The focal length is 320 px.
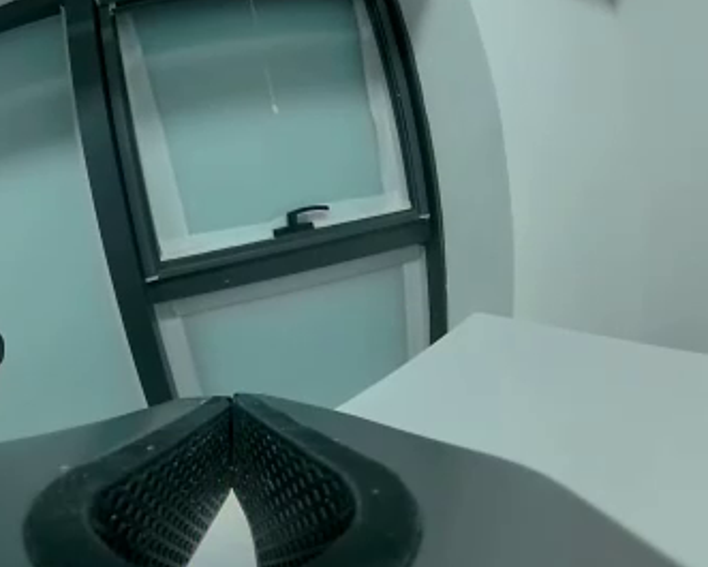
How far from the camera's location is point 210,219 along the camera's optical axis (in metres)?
0.796

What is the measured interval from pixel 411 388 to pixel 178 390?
0.705m

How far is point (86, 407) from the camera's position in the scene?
71.9 centimetres

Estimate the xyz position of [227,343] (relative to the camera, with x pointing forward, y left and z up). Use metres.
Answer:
(0.897, 0.358, -0.185)

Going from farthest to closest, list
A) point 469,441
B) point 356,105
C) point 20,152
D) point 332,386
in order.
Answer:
point 332,386
point 356,105
point 20,152
point 469,441

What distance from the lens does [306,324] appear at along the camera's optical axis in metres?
0.991

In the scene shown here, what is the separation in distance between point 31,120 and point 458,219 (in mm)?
1216

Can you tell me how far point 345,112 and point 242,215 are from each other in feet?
1.414

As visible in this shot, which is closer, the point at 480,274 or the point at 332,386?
the point at 480,274

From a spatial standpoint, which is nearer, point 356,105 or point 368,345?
point 356,105

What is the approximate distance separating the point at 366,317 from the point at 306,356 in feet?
0.742

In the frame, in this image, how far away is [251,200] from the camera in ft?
2.730

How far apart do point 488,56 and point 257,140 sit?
24.12 inches

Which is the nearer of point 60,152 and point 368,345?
point 60,152

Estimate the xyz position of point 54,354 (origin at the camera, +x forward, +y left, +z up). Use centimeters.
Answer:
(64.5, 80.9, -23.6)

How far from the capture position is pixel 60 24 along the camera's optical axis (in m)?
0.457

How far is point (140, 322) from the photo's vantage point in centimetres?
68.2

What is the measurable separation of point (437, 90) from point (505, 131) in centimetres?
24.1

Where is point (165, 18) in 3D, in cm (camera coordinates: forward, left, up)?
(59.8, 45.4, 73.0)

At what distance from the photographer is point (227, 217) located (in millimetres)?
815

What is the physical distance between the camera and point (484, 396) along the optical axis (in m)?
0.481

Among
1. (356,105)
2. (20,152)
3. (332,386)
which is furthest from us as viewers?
(332,386)

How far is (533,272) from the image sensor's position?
0.840m
